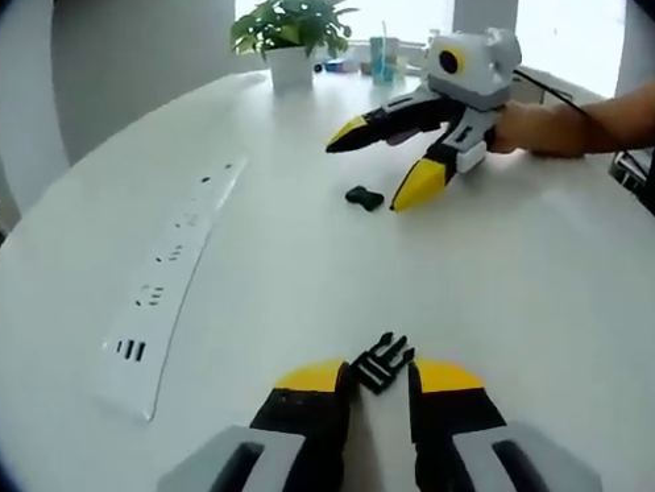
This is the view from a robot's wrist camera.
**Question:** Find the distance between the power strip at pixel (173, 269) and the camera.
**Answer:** 18.9 centimetres

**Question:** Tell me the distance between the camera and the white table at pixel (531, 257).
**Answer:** 17.0 centimetres

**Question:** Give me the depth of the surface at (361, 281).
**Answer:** 17.1 centimetres

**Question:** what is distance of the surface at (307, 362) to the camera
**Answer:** 13.4 centimetres

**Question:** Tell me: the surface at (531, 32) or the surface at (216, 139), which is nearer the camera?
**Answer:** the surface at (216, 139)

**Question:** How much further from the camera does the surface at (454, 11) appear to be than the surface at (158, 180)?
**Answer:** 115.5 centimetres

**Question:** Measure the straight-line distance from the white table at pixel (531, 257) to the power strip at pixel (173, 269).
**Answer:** 27.2 centimetres

